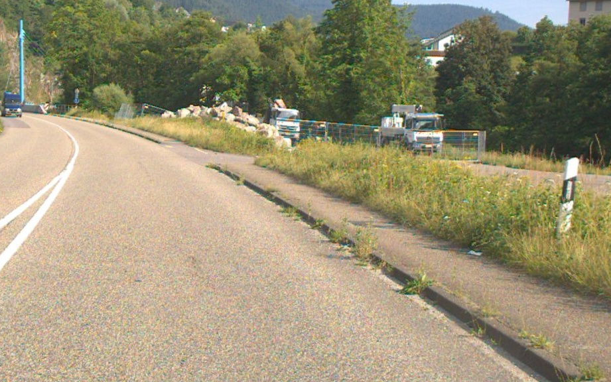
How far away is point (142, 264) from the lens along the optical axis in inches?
444

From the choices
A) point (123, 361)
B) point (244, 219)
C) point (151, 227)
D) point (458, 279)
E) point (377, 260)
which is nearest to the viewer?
point (123, 361)

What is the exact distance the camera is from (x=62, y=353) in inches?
279

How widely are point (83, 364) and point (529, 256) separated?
573 centimetres

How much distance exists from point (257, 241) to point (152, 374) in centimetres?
720

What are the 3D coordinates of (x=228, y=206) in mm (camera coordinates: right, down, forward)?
(-1341, 261, 18738)

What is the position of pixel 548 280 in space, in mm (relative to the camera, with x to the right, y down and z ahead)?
(2284, 796, 10484)

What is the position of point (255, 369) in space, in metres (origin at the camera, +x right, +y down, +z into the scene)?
(-0.32, 1.07, 6.82)

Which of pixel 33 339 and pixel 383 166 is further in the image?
pixel 383 166

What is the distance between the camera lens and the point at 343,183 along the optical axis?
21.2 metres

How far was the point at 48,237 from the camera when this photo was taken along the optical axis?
13.6m

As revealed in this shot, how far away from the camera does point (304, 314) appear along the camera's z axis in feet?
28.9

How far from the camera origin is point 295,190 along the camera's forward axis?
2223 centimetres

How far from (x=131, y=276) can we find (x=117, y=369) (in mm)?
3858

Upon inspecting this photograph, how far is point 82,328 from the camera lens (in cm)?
795

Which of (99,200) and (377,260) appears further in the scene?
(99,200)

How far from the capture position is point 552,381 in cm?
675

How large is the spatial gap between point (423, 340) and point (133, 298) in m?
2.71

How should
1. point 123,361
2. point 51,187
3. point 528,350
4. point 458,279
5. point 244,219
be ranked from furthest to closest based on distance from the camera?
1. point 51,187
2. point 244,219
3. point 458,279
4. point 528,350
5. point 123,361

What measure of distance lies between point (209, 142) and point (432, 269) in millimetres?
40342

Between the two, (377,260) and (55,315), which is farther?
(377,260)

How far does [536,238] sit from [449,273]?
1459 millimetres

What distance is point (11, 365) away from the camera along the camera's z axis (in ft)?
21.9
